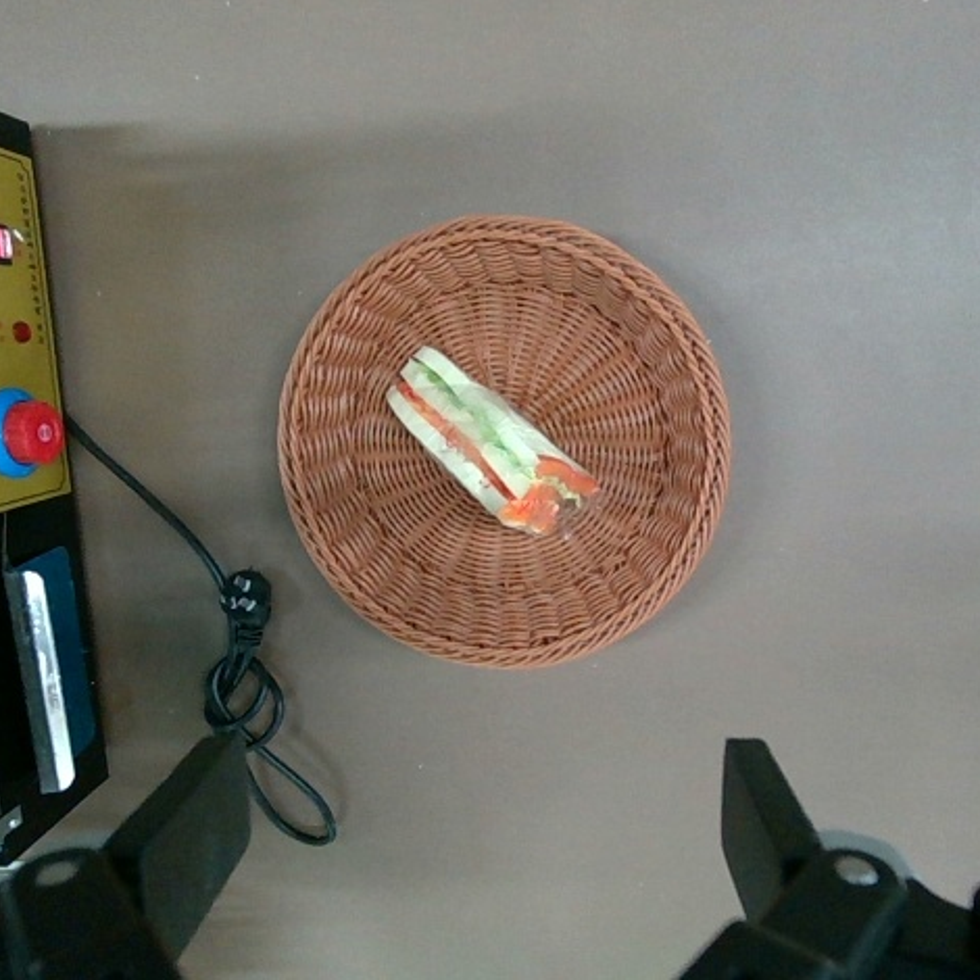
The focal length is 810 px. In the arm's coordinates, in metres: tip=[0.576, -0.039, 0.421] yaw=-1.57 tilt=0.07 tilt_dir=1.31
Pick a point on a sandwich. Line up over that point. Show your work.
Sandwich: at (491, 443)
Spot straight below the gripper: (565, 501)
Gap right in the picture ~ -0.042 m
Gap up in the picture ~ 0.035 m
Picture right, in the arm's axes = (cos(yaw), sin(yaw)) = (cos(-1.57), sin(-1.57)) = (0.001, -1.000)
Picture up, in the arm's axes = (-sin(yaw), cos(yaw)) = (1.000, 0.001)
Move = gap right * picture right + gap up * picture up = -0.042 * (0.001, -1.000) + 0.035 * (1.000, 0.001) = (0.035, 0.042) m
Goal = tip + move = (0.576, -0.039) + (0.035, 0.042) = (0.611, 0.003) m
Length of the move = sqrt(0.035**2 + 0.042**2) = 0.055 m
Already lined up (within 0.02 m)? 0.055 >= 0.02, so no
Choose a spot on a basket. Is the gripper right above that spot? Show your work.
Basket: at (630, 355)
Spot straight below the gripper: (565, 501)
Gap right in the picture ~ 0.041 m
Gap up in the picture ~ 0.085 m
Picture right, in the arm's axes = (cos(yaw), sin(yaw)) = (cos(-1.57), sin(-1.57)) = (0.001, -1.000)
Picture up, in the arm's axes = (-sin(yaw), cos(yaw)) = (1.000, 0.001)
Move = gap right * picture right + gap up * picture up = 0.041 * (0.001, -1.000) + 0.085 * (1.000, 0.001) = (0.085, -0.041) m
Goal = tip + move = (0.576, -0.039) + (0.085, -0.041) = (0.661, -0.080) m
Length of the move = sqrt(0.085**2 + (-0.041)**2) = 0.094 m
Lined up (within 0.02 m)? 0.094 >= 0.02, so no
